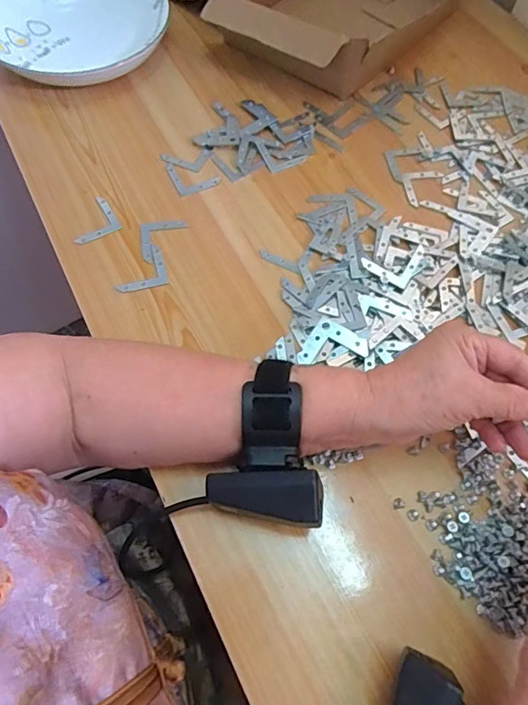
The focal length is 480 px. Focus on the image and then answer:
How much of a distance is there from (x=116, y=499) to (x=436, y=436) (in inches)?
11.74

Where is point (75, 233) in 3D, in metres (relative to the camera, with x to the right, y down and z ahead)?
(-0.167, -0.105, 0.423)

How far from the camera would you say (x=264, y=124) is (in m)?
0.490

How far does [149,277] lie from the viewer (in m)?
0.404

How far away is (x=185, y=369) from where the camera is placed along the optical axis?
0.298 meters

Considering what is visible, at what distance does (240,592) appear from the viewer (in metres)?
0.301

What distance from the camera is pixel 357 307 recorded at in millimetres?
385

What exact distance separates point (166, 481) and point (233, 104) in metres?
0.392

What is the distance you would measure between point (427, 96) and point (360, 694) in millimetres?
553

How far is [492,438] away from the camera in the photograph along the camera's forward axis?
30.1 centimetres

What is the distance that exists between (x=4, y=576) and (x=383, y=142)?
48.0cm

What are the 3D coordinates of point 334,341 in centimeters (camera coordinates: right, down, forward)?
(5.4, -0.8, 37.1)

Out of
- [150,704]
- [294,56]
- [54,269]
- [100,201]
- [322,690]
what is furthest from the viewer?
[54,269]

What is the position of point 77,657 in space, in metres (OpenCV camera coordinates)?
(-0.075, 0.122, 0.193)

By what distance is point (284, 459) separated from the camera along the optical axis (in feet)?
0.966

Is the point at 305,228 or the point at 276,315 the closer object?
the point at 276,315

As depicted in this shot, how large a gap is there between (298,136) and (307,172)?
0.050m

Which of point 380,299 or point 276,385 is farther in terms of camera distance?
point 380,299

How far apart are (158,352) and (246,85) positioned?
1.184 feet

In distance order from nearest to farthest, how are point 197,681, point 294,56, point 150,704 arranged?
point 150,704, point 197,681, point 294,56

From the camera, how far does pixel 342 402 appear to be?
279mm

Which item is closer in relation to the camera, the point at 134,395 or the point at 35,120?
the point at 134,395

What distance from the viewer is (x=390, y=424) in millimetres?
277
